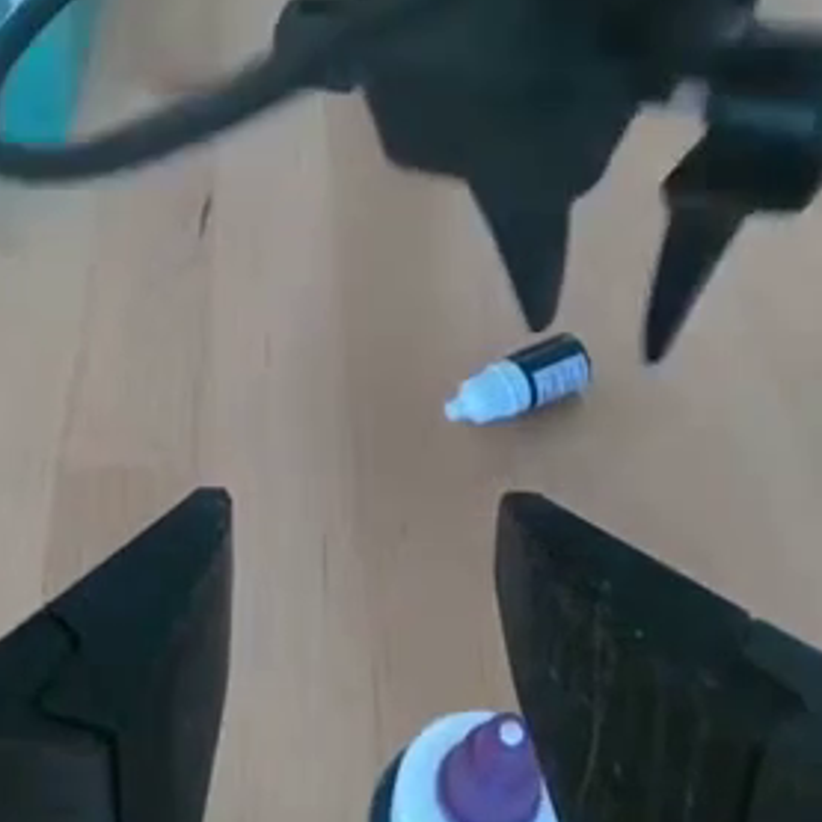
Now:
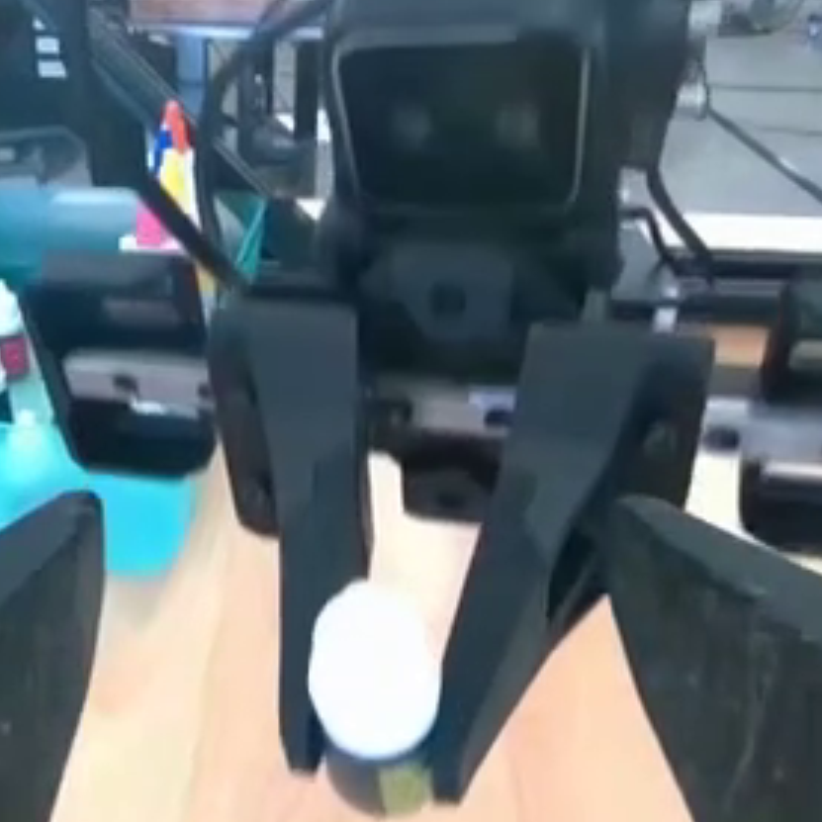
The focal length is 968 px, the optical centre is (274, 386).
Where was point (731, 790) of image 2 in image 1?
on the gripper
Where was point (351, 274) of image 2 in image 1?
moved
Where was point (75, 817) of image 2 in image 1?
[7, 326]
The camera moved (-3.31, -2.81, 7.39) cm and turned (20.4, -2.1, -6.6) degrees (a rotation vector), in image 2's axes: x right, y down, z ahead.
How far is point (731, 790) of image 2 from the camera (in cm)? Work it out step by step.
Match in image 1: it moves with the camera, so can't triangulate
Estimated depth: about 8.3 cm
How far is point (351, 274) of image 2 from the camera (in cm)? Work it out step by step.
Match in image 1: it moved, so can't triangulate
Estimated depth: about 20.0 cm
